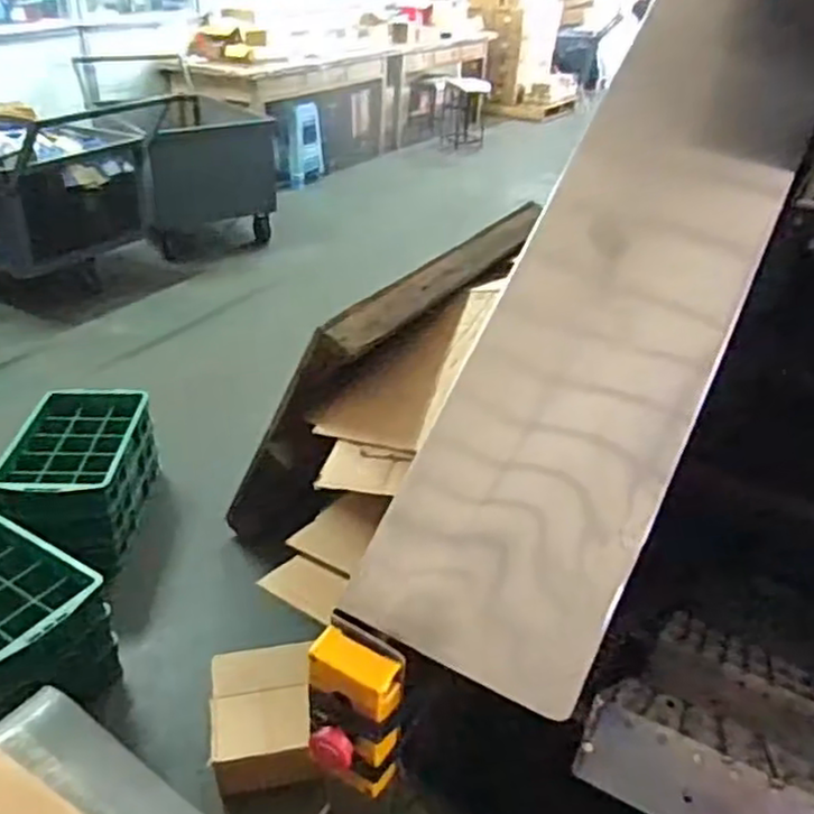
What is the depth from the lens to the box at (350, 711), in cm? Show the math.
Edge pixels: (367, 633), (356, 790)
Real size parallel to the image plane ≈ 13.3 cm
Size in pixels = √((367 − 356)² + (790 − 633)²) = 157 px
Focal length ≈ 760 px
Depth = focal length × real size / size in pixels = 760 × 13.3 / 157 = 64.4 cm
